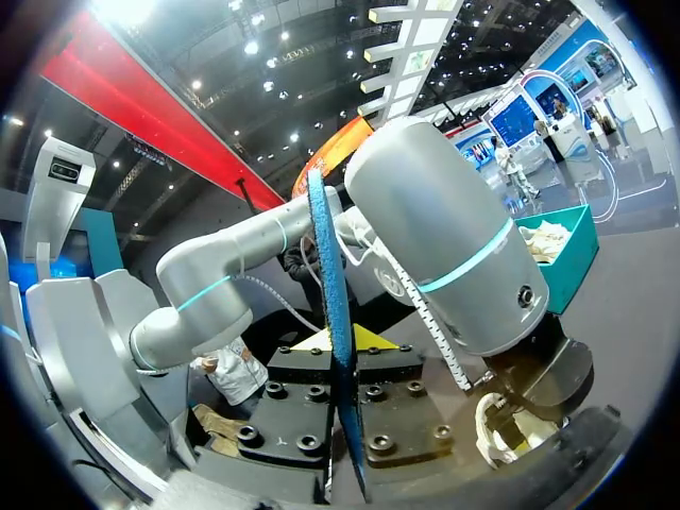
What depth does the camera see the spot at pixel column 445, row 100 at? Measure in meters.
About 6.096m.
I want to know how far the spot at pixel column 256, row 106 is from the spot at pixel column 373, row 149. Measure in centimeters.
About 566.4cm.
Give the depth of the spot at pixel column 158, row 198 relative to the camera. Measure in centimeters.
About 457.3cm.
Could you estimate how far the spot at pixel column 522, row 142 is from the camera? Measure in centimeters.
About 502.7cm.
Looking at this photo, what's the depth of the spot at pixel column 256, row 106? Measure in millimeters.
About 4308mm.
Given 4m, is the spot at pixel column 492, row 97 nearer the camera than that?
No.
